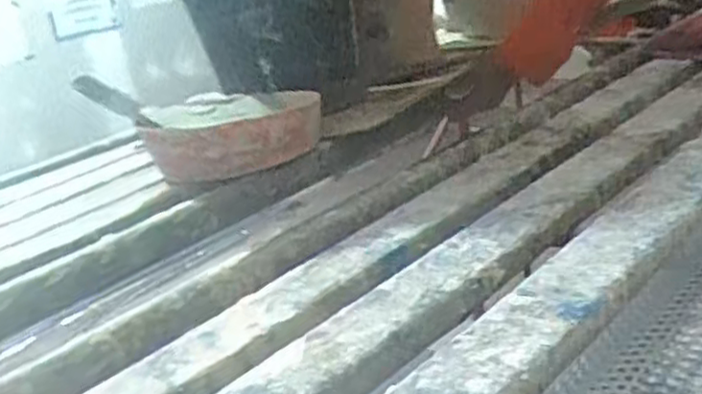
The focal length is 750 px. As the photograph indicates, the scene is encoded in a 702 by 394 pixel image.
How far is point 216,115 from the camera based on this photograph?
2.909ft

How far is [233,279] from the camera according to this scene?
2.182 ft

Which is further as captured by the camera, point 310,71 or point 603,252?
point 310,71

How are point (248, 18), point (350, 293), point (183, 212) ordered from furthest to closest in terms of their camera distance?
1. point (248, 18)
2. point (183, 212)
3. point (350, 293)

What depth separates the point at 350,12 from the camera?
98.9 cm

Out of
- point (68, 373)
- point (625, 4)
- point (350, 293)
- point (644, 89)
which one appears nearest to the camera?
point (68, 373)

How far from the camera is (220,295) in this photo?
656mm

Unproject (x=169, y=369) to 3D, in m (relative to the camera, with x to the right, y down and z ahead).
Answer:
(-0.130, 0.123, 0.538)

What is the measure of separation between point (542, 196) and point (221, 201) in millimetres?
324

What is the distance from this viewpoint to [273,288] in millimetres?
635

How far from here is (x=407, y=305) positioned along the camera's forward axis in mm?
571

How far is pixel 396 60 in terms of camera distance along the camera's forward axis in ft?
3.789

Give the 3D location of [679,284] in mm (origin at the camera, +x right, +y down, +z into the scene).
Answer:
(237, 63, 544)

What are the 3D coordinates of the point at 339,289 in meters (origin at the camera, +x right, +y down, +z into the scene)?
(-0.010, 0.076, 0.618)

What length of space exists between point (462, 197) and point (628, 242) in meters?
0.184

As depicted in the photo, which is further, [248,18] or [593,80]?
[593,80]

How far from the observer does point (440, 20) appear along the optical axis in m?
1.552

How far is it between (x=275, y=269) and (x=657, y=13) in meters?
1.404

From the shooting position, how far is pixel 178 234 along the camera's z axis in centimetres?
72.0

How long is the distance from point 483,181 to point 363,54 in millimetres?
335

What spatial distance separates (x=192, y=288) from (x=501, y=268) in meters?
0.258

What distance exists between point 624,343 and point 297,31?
63.3 centimetres

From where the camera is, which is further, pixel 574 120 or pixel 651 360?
pixel 574 120
